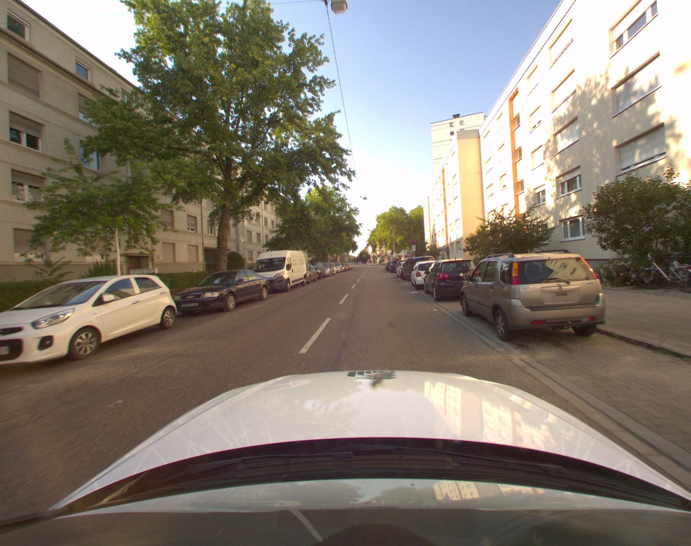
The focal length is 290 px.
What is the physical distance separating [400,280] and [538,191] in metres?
12.0

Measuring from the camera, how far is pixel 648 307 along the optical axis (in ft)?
20.6

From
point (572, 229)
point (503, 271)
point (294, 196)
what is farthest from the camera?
point (294, 196)

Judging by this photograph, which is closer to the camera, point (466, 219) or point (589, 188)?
point (589, 188)

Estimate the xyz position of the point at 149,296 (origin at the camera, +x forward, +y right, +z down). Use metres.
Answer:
(7.47, -4.69, 0.54)

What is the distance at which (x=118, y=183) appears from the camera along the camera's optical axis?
464 inches

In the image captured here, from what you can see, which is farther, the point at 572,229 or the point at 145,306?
the point at 572,229

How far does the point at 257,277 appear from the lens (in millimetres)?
13151

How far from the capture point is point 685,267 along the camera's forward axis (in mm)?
7383

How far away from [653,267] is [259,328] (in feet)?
38.9

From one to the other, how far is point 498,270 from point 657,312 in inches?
154

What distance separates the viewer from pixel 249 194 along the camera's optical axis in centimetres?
2153

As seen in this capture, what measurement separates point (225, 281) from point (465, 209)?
95.6 ft

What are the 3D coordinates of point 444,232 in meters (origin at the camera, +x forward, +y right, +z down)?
(44.09, 15.52, -6.21)

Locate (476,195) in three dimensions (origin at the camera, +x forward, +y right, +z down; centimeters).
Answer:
(3219, 1512, -879)

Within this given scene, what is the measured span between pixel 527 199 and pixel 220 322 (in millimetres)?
23291

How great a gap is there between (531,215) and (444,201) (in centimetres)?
2664

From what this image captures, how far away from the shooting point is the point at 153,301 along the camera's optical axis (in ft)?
25.0

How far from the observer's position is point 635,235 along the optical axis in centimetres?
871

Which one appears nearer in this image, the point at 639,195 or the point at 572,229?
the point at 639,195

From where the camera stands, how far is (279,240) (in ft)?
127

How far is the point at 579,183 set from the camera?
15709mm

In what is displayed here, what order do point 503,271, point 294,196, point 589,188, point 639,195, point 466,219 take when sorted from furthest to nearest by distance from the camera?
point 466,219, point 294,196, point 589,188, point 639,195, point 503,271
